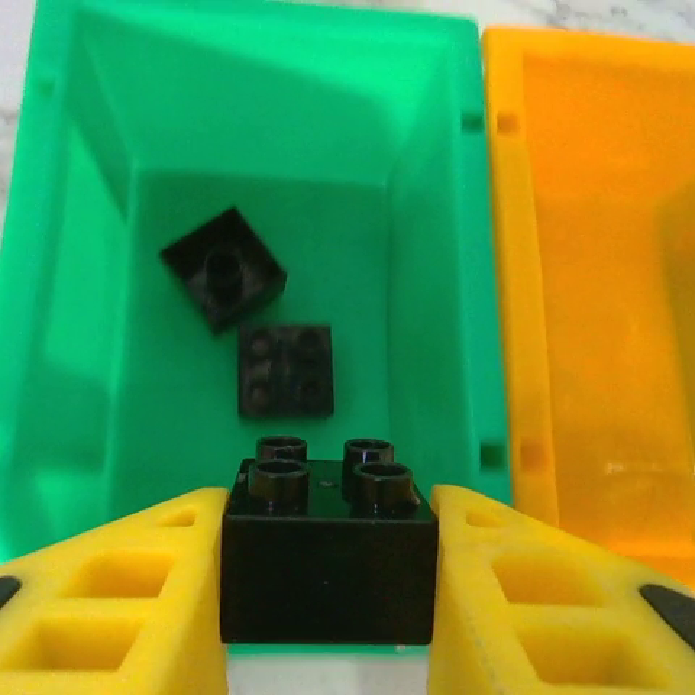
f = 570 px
Input: Would a robot that picked up the black brick at 325,576 and carried it to the orange bin at 629,290 need to move it farther from the camera or closer to the camera?
(A) closer
(B) farther
Output: B
Input: Does the width of the black brick at 325,576 fall short of 7 cm?
(A) Yes
(B) No
Output: A
Input: Toward the orange bin at 629,290: must the black brick at 325,576 shift left or right in the frame?
(A) left
(B) right
Output: B
Input: As seen in the frame, should the orange bin at 629,290 be carried up or down to reach the black brick at 325,576?
(A) down
(B) up
Output: A
